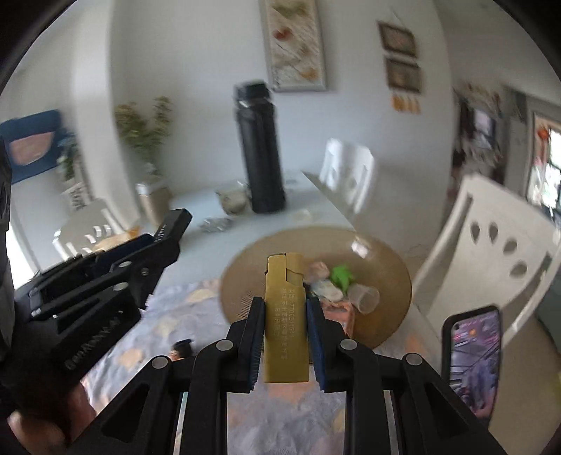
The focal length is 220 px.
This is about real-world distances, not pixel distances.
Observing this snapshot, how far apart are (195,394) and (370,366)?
0.190 feet

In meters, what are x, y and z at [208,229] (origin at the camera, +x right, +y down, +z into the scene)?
(-0.213, -0.056, 0.595)

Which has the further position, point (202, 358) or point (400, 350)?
point (400, 350)

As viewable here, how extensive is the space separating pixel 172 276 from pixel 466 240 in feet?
2.44

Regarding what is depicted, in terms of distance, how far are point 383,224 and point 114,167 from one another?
1.52 metres

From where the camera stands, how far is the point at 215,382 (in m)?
0.06

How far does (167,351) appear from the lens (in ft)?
0.91

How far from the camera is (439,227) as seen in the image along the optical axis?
1393 millimetres

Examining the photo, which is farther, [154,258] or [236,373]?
[154,258]

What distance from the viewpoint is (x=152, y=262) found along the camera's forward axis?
0.364 feet

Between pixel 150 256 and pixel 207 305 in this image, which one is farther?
pixel 207 305

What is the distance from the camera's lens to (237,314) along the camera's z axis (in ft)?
0.89

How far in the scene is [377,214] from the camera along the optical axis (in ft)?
4.08

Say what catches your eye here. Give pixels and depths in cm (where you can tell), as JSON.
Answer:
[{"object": "clear cup", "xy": [364, 298]}, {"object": "phone", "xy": [471, 356]}, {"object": "bowl", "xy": [396, 280], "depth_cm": 28.0}, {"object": "green toy", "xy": [342, 275], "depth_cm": 34.7}, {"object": "yellow lighter", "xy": [286, 298], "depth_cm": 11.6}]

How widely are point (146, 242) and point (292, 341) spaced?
0.12 metres

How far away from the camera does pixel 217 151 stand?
0.91 metres

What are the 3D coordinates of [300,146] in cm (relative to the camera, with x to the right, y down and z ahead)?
(8.8, -49.8, 96.8)

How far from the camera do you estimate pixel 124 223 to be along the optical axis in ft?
2.64
